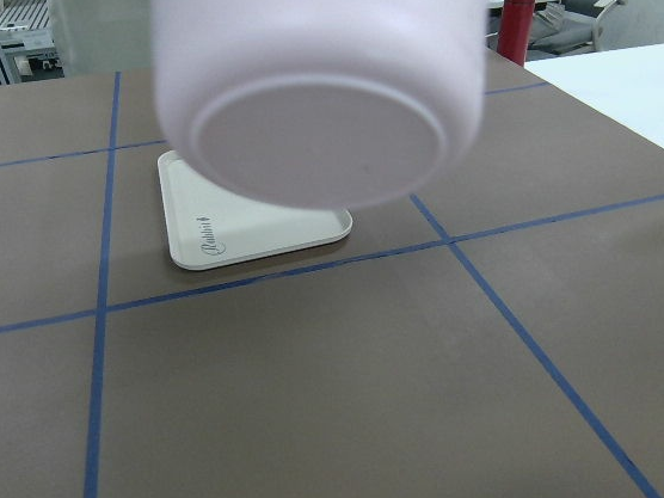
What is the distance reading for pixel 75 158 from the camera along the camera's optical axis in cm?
87.0

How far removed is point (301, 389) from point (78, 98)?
33.96 inches

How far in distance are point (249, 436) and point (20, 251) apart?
412 millimetres

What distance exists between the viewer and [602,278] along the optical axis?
1.951 feet

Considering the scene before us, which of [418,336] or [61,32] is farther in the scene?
[61,32]

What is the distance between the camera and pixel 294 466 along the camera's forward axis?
0.43 meters

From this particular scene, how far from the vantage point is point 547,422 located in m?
0.45

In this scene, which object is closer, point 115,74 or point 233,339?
point 233,339

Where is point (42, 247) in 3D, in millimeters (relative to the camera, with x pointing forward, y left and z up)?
(674, 356, 1)

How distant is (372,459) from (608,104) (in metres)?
1.08

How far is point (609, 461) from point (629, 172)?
0.49 meters

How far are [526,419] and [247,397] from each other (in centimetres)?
23.5

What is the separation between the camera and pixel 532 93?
1.02 metres

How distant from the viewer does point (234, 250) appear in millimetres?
653

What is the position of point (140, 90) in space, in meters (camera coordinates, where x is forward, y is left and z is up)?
(1.101, 0.382, 0.317)

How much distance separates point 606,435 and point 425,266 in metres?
0.25

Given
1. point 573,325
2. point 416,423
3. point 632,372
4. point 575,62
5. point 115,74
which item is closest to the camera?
point 416,423

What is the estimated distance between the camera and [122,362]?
51.9cm

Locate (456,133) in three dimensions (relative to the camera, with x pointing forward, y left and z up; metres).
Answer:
(0.239, -0.053, 0.050)

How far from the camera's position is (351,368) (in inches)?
19.83

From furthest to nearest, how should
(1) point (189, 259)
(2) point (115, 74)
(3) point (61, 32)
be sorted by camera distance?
1. (3) point (61, 32)
2. (2) point (115, 74)
3. (1) point (189, 259)

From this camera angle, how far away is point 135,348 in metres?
0.53

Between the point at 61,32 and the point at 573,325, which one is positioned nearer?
the point at 573,325
